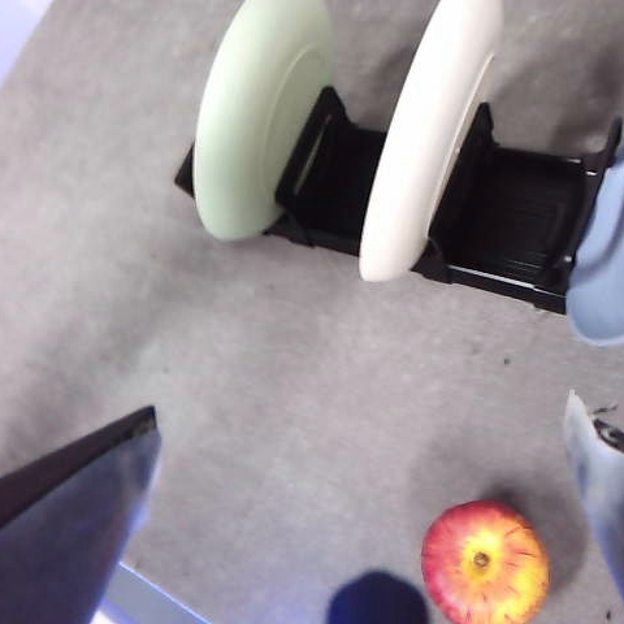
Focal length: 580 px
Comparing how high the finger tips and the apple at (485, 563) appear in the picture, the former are higher.
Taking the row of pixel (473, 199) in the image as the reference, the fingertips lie below it.
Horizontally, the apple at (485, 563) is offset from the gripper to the right.
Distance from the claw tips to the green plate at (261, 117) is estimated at 32.4 cm.
